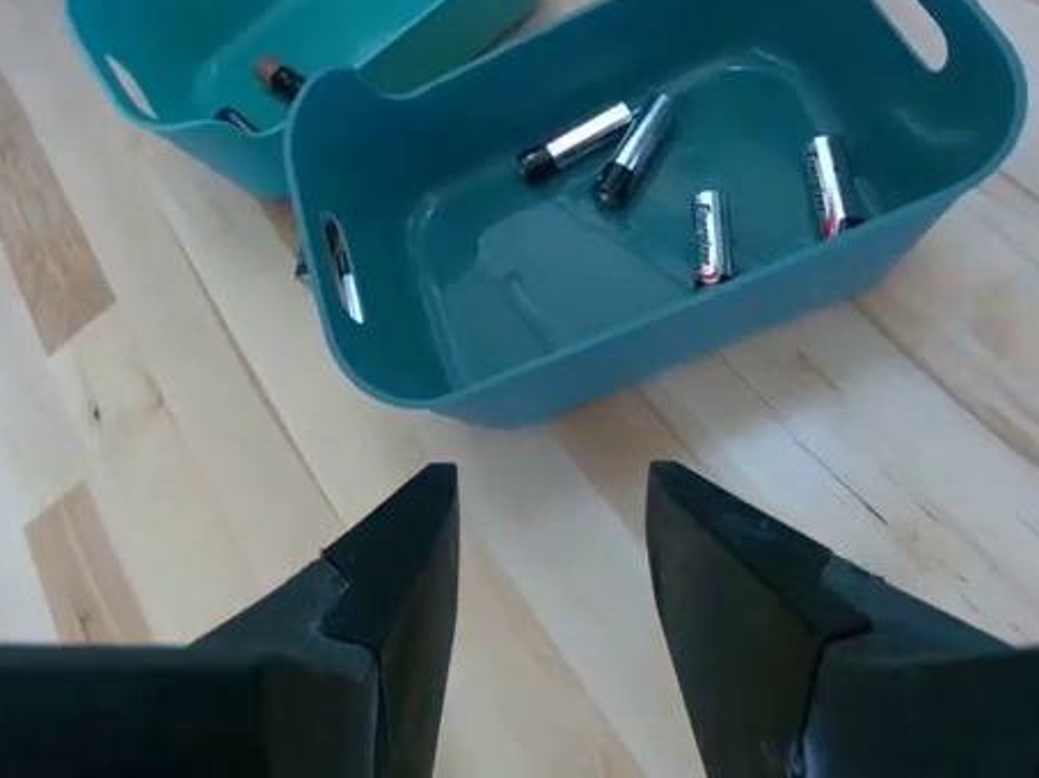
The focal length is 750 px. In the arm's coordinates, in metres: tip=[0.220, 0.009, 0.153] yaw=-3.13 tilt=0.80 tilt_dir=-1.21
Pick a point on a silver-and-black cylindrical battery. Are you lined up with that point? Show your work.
Silver-and-black cylindrical battery: at (616, 181)
Spot straight below the gripper: (665, 599)
Gap right in the picture ≈ -0.002 m
Gap up in the picture ≈ 0.155 m
Picture right, in the arm's axes = (cos(yaw), sin(yaw)) = (cos(-3.13), sin(-3.13)) = (-1.000, -0.012)
Picture up, in the arm's axes = (-sin(yaw), cos(yaw)) = (0.012, -1.000)
Move = gap right · picture right + gap up · picture up = -0.002 · (-1.000, -0.012) + 0.155 · (0.012, -1.000) = (0.004, -0.155) m
New position = tip + move = (0.220, 0.009) + (0.004, -0.155) = (0.224, -0.146) m
Distance to move = √(0.004² + (-0.155)²) = 0.155 m
Lined up (within 0.02 m)? 0.155 ≥ 0.02, so no
